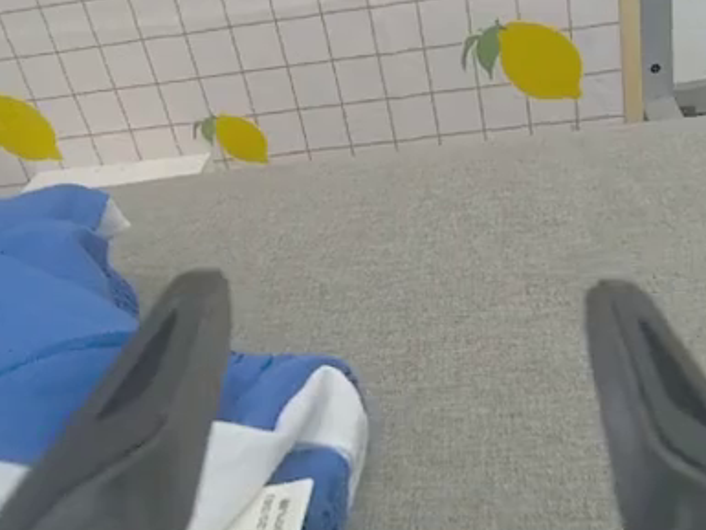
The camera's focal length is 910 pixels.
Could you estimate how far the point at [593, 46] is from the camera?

88.7 cm

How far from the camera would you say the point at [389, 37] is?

91.2 cm

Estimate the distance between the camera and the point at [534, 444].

25.5 cm

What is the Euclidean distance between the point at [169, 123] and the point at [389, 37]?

27.0 cm

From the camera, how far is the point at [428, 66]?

92.5 cm

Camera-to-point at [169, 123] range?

100.9 cm

